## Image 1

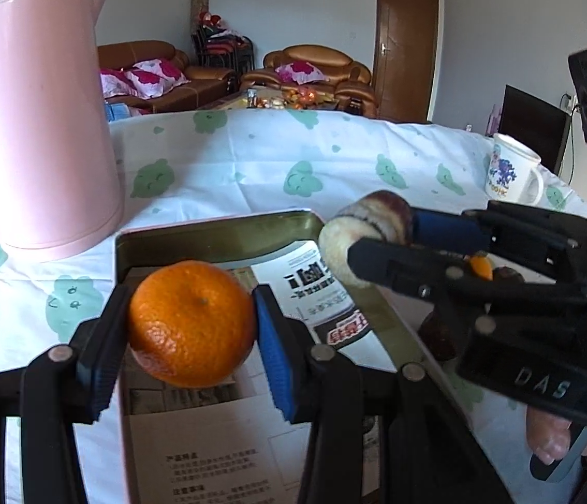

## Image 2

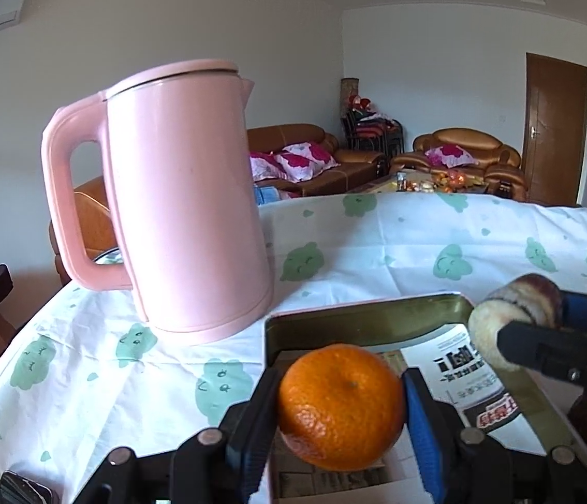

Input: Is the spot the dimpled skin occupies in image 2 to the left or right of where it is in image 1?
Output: right
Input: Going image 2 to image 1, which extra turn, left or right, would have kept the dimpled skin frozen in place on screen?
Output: left
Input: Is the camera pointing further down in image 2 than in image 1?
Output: no
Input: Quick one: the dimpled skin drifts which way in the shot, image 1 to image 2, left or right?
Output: right
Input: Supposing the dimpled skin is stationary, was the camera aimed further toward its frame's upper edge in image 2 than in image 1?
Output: yes
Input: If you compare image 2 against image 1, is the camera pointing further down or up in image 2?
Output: up
